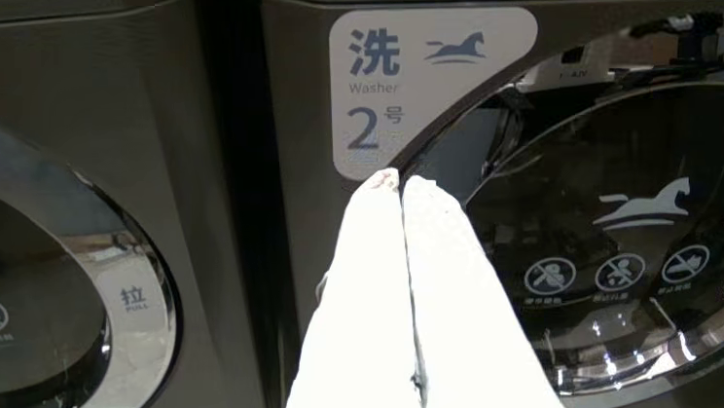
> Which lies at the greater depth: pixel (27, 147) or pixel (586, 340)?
Of pixel (27, 147) and pixel (586, 340), the more remote from the camera is pixel (586, 340).
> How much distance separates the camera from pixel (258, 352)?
The z-distance from the camera to pixel (258, 352) is 778 mm.
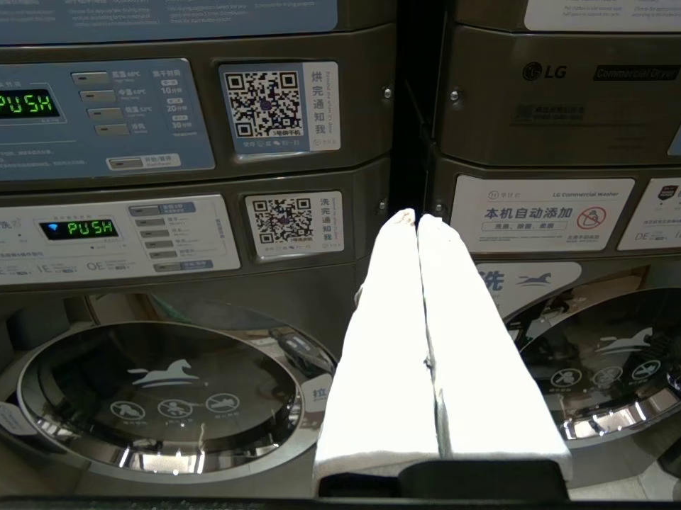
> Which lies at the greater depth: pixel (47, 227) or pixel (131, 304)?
Of pixel (47, 227) and pixel (131, 304), the more remote from the camera is pixel (131, 304).
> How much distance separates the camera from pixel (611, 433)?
The z-distance from the camera to pixel (611, 433) is 907 mm.
